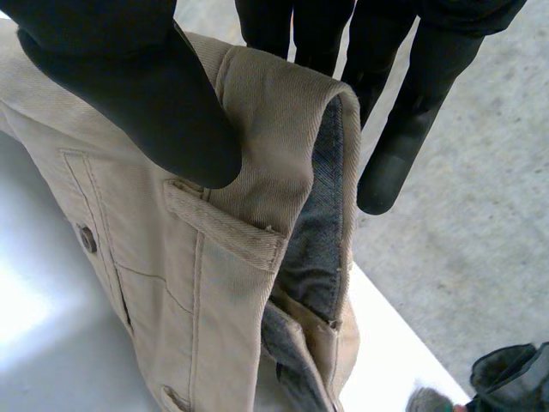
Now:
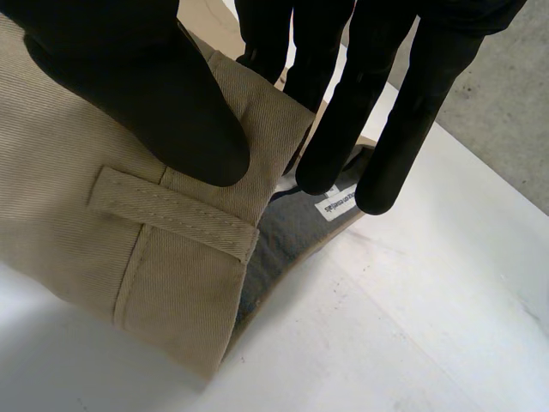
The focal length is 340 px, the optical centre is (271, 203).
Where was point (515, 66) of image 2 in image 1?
[397, 209]
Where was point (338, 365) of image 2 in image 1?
out of view
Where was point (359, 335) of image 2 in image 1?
out of view
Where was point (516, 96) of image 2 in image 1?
[397, 233]
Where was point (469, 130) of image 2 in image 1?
[362, 252]
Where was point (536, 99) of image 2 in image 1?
[411, 239]
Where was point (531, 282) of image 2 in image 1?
out of view
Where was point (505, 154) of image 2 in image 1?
[388, 279]
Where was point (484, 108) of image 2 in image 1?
[374, 237]
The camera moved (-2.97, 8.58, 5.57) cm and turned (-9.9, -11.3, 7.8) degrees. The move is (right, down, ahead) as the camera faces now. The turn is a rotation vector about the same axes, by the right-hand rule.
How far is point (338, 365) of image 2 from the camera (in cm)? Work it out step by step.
Match in image 1: out of view, so can't triangulate
Depth by eye ≈ 18.1 cm
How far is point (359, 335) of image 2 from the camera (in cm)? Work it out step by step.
Match in image 1: out of view, so can't triangulate
Depth by eye ≈ 20.0 cm
